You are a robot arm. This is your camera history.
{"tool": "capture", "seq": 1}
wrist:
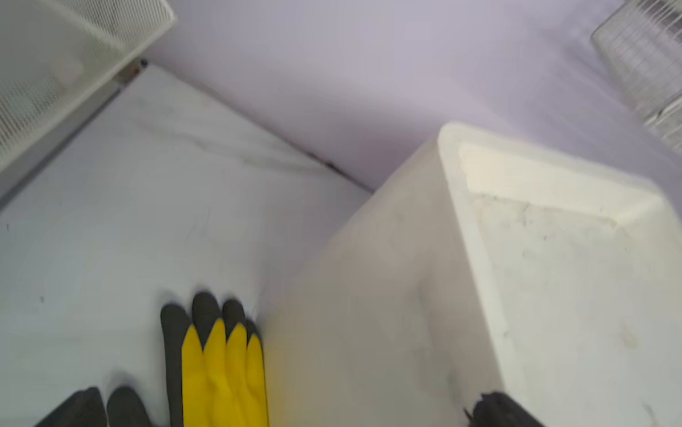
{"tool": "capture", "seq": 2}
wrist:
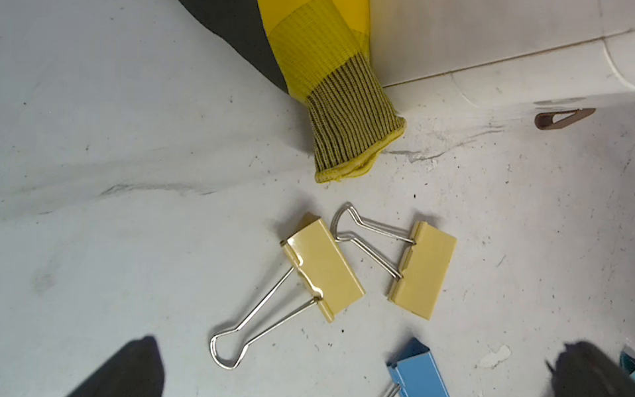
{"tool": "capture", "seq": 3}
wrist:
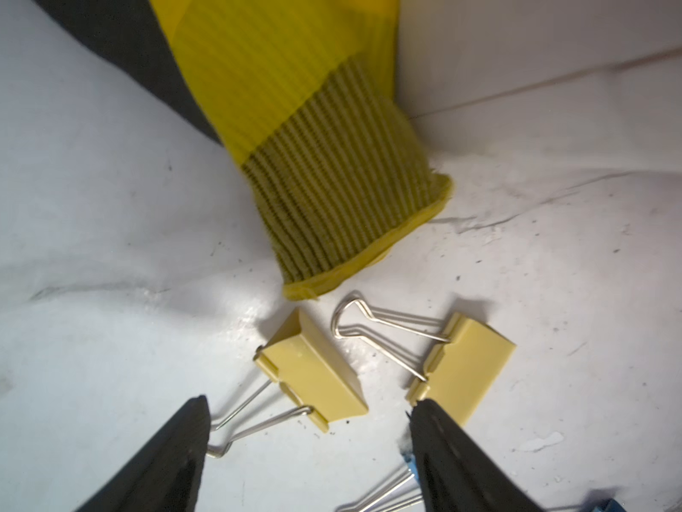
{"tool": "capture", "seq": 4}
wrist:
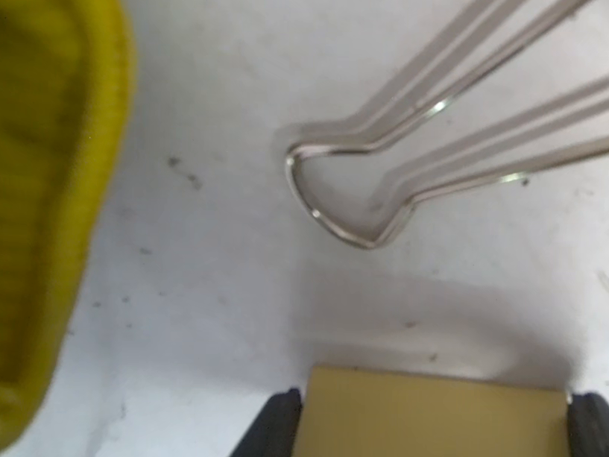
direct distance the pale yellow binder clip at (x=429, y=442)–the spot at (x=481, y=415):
1.1 centimeters
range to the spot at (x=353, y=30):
6.0 centimeters
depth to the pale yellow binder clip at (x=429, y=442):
9.2 centimeters
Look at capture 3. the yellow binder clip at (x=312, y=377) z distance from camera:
12.3 centimeters
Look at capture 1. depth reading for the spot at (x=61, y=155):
38.5 centimeters
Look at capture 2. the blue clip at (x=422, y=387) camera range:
29.7 centimeters
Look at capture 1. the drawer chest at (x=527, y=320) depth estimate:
23.3 centimeters
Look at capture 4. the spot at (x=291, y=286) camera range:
9.3 centimeters
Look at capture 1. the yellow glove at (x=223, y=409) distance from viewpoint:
33.0 centimeters
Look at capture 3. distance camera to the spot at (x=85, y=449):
12.2 centimeters
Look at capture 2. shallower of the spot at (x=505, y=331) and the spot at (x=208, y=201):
The spot at (x=208, y=201)
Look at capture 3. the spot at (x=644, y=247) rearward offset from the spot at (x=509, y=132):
9.9 centimeters
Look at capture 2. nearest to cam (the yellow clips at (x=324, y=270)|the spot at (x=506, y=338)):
The yellow clips at (x=324, y=270)
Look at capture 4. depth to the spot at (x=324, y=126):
7.0 centimeters
